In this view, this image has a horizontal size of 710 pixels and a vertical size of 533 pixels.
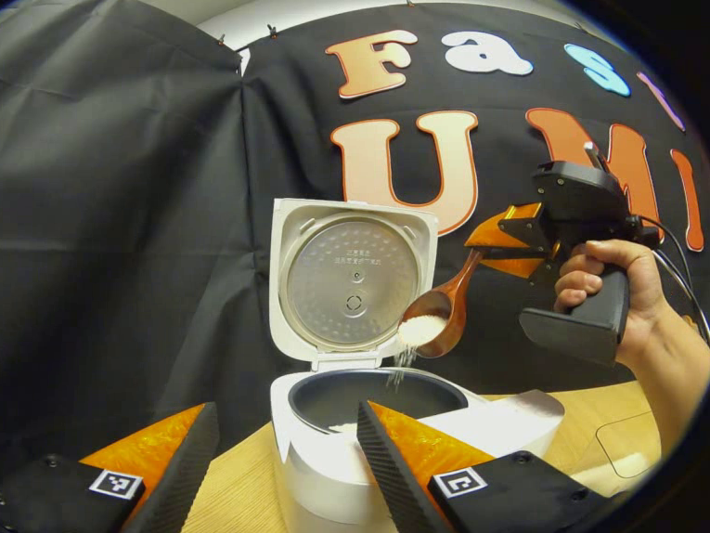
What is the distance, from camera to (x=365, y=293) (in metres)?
0.42

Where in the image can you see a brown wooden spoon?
(439, 312)

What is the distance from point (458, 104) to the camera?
1.782 feet

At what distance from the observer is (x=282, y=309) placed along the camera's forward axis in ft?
1.25

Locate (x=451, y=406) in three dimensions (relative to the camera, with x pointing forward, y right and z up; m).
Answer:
(0.300, 0.122, -0.178)

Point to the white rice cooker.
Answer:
(341, 488)

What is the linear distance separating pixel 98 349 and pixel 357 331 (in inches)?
18.84

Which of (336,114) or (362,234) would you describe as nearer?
(362,234)

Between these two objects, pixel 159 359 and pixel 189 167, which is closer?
pixel 159 359

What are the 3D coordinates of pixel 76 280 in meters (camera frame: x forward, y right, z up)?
(0.348, -0.479, -0.023)

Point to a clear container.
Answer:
(627, 442)

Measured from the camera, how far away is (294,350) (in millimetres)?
397

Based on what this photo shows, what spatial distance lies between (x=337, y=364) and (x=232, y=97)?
3.169 feet

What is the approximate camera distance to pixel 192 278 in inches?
23.17

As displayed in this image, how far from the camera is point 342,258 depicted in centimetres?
39.7

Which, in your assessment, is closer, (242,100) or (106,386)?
(106,386)

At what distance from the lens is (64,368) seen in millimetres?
304

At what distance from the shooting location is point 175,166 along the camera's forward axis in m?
0.57

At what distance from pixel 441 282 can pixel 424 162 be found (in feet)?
0.91

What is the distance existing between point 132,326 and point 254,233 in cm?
40.5
